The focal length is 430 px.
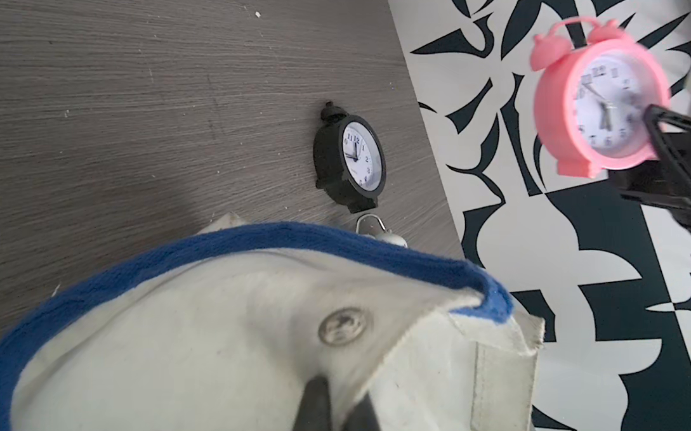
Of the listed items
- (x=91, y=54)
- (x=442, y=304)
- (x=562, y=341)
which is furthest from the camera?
(x=562, y=341)

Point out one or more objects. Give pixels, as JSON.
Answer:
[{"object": "cloth", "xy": [169, 393]}]

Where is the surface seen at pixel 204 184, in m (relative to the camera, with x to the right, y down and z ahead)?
(-0.130, -0.029, 0.384)

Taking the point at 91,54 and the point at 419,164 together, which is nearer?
the point at 91,54

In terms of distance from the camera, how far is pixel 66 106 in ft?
0.980

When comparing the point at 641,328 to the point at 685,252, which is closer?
the point at 685,252

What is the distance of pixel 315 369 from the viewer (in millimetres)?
112

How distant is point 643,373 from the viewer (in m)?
0.772

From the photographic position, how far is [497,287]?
0.502 ft

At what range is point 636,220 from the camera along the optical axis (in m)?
0.724

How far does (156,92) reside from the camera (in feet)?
1.184

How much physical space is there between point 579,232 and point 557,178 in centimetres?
9.5

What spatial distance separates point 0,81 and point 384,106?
531 millimetres

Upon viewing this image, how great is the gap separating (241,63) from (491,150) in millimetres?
545

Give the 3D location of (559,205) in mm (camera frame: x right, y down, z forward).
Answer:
(381, -21, 782)

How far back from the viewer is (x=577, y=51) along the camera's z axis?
368 mm

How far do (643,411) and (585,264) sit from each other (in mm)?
244

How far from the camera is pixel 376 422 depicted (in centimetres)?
8.4
